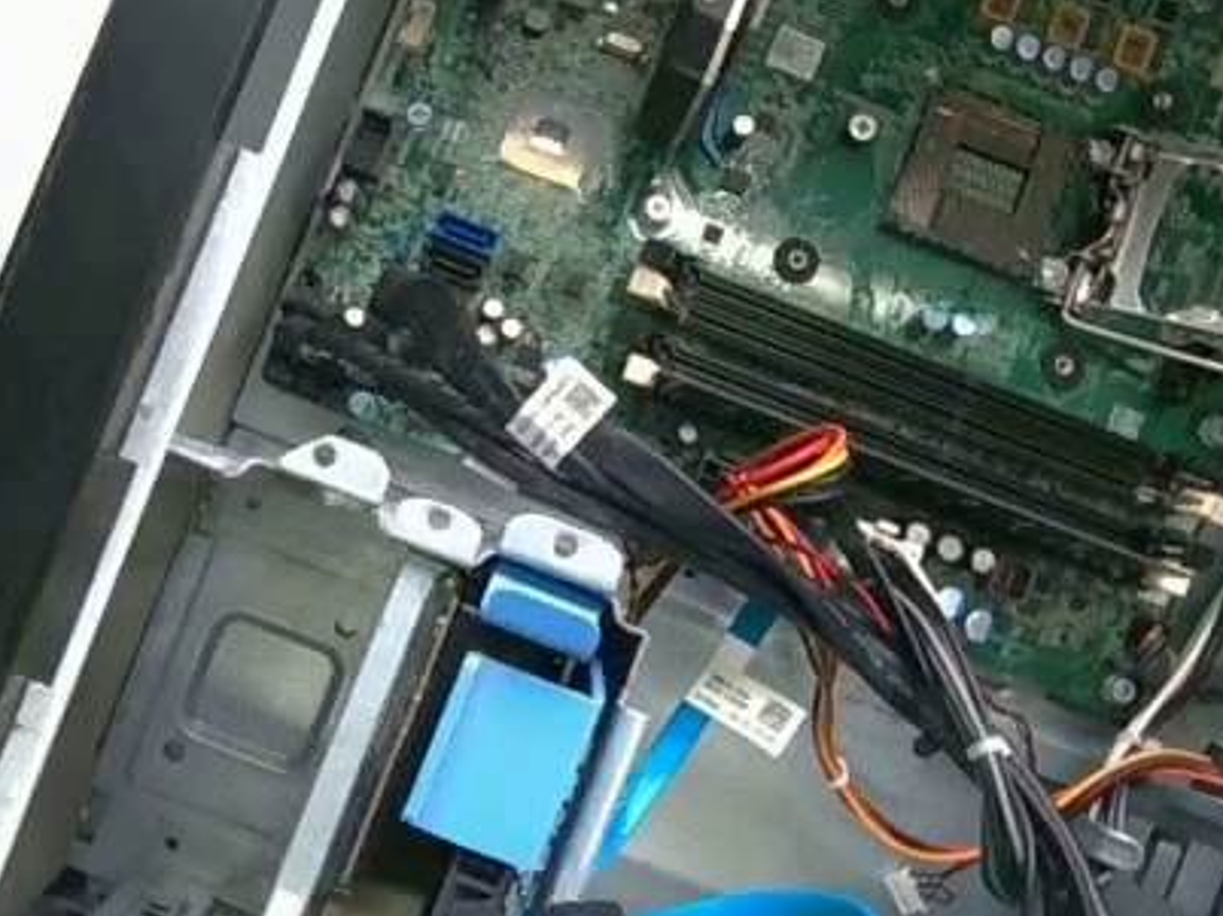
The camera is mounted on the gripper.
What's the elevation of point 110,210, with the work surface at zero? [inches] Its height is 6.8 in.
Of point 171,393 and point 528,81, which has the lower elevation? Point 528,81 is lower.
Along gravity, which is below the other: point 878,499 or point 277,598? It's point 277,598.
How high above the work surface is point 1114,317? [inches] It's 0.7 in up.
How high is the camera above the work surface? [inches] It's 12.9 in up.
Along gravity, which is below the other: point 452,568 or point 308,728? It's point 308,728.
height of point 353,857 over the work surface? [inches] Its height is 6.0 in.
